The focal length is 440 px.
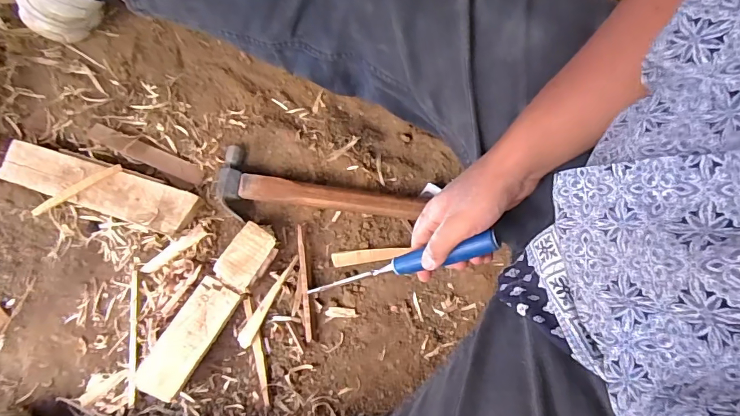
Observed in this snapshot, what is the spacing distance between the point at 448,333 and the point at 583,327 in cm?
19.8

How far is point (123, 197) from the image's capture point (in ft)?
1.778

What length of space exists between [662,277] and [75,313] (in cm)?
62.7

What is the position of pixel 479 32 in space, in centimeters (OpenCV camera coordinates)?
(9.7, -15.5, 39.4)

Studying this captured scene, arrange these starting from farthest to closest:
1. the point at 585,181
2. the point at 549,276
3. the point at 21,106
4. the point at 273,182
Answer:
the point at 21,106 → the point at 273,182 → the point at 549,276 → the point at 585,181

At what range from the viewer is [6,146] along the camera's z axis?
574mm

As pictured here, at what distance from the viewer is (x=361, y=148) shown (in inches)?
22.75

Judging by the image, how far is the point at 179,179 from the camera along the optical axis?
57.6 cm

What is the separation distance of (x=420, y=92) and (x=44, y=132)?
507mm

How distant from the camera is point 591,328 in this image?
327 millimetres

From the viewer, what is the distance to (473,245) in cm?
41.4

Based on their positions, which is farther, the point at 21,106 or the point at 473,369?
the point at 21,106

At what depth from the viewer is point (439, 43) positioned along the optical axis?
1.340 ft

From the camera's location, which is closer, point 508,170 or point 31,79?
point 508,170

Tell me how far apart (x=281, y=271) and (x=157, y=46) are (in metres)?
0.363

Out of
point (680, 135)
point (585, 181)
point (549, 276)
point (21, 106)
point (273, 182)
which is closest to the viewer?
point (680, 135)

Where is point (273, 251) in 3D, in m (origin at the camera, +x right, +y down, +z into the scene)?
(-0.115, 0.052, 0.526)

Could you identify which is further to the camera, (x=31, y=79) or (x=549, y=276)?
(x=31, y=79)

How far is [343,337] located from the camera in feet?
1.680

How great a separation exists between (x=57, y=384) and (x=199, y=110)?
0.397 metres

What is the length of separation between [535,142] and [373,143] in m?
0.256

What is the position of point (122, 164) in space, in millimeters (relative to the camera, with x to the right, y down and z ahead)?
(-316, -56, 568)

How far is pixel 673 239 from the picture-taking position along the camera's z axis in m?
0.243
